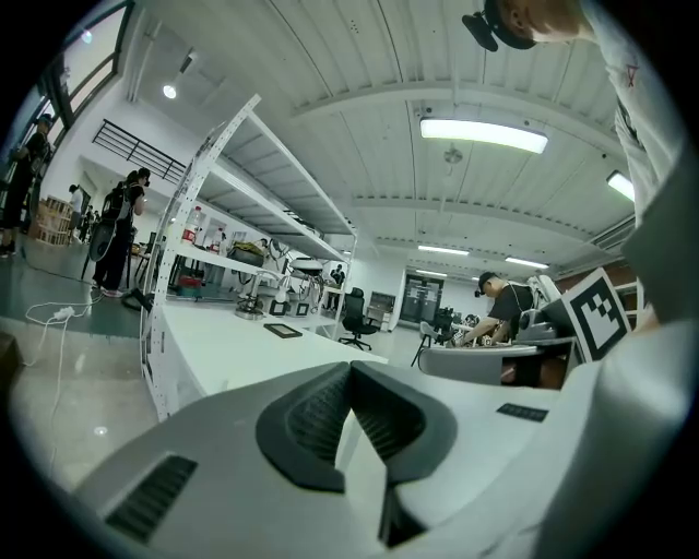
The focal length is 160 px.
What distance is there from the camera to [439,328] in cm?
369.1

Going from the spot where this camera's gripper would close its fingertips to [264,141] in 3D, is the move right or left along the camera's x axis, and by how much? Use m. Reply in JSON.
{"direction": "left", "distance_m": 0.548}

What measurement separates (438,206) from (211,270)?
5718mm

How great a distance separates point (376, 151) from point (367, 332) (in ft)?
9.266

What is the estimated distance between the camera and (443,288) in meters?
4.716

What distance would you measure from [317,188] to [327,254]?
831 millimetres

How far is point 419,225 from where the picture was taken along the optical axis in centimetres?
347.1

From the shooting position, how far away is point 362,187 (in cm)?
268.5

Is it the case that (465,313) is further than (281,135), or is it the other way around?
(465,313)

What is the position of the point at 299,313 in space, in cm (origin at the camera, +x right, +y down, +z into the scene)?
(-49.8, 38.3, 166.7)

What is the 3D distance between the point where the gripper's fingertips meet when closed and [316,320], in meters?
1.803

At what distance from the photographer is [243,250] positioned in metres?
1.144

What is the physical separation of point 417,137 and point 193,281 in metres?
3.090

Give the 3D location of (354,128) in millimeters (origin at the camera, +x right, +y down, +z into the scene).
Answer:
(84, -1761, 1545)

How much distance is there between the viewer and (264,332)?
2.032ft

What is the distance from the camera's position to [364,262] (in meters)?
4.953

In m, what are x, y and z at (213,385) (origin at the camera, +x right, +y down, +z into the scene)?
(-0.251, 0.204, 0.224)

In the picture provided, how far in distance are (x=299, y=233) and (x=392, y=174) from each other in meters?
1.788

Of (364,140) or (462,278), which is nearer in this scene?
(364,140)

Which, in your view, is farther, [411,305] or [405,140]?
[411,305]

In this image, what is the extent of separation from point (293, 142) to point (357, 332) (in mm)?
3146

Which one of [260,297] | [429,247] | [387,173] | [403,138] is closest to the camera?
[260,297]

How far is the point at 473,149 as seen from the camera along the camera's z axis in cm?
131.2

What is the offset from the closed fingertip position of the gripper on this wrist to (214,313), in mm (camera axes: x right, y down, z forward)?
(-621, 116, 522)

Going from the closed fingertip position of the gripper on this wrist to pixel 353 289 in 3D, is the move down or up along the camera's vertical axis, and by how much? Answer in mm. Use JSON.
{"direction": "down", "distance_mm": 193}

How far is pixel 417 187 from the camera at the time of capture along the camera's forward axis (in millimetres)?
2318

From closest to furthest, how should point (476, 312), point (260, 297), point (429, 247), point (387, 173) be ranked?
point (260, 297) < point (387, 173) < point (429, 247) < point (476, 312)
